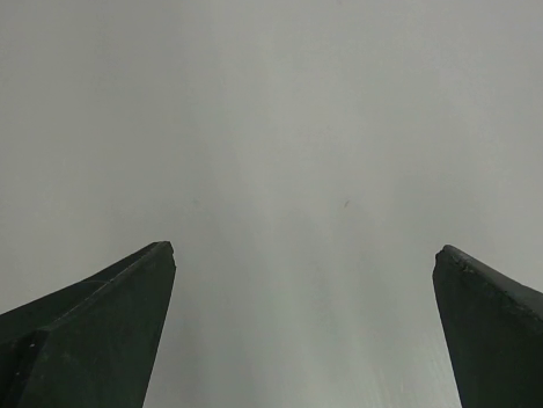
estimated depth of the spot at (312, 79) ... 0.42 m
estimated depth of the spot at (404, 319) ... 0.34 m
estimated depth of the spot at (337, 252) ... 0.35 m
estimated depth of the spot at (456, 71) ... 0.42 m
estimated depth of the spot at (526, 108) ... 0.41 m
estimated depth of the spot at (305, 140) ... 0.39 m
